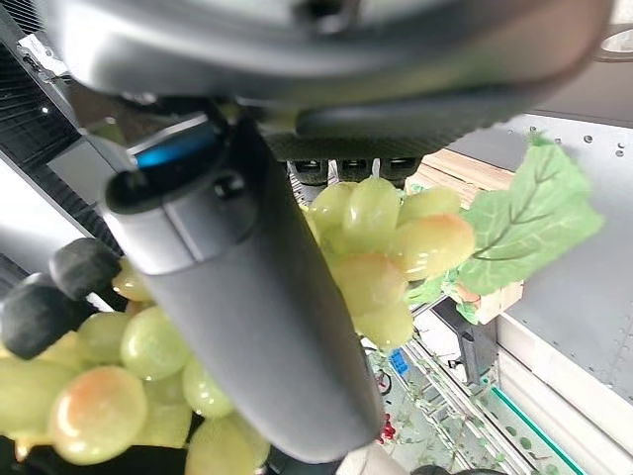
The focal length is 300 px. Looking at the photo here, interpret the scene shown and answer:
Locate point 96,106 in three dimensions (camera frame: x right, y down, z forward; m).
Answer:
(-0.038, -0.024, 0.052)

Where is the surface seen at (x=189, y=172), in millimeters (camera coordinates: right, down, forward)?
(-22, -13, 53)

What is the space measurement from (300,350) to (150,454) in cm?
8.7

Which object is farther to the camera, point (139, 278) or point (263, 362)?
point (139, 278)

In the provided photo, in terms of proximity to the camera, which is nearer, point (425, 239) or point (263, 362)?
point (263, 362)

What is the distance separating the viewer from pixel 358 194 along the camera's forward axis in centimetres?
10.3

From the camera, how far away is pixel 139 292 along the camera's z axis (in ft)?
0.39

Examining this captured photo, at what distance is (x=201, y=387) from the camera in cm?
10.4

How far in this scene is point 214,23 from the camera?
43 millimetres

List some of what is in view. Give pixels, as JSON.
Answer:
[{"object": "green leaf", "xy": [524, 223]}, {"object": "grapes", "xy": [381, 253]}]

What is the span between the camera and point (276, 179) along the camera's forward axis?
0.198 feet

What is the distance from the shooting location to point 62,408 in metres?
0.09

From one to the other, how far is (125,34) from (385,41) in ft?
0.13

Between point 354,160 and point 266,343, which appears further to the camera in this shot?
point 354,160

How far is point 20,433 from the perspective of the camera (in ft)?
0.29

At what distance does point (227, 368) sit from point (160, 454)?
76 millimetres

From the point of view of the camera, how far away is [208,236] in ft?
0.17
